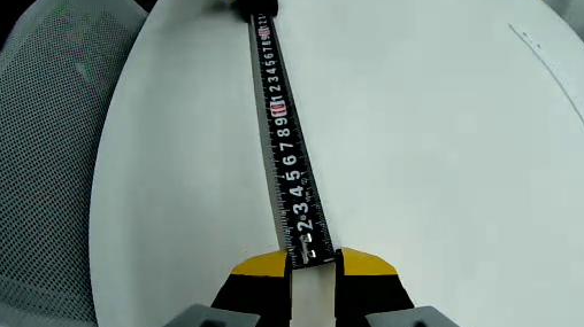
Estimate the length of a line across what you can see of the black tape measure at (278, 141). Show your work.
True size ≈ 2.8 cm
Edge pixels: (263, 146), (303, 135)
Size in pixels = sqrt((303 - 263)^2 + (146 - 135)^2) = 41 px
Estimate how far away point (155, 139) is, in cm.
16.5
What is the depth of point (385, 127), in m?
0.173
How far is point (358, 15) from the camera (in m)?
0.257
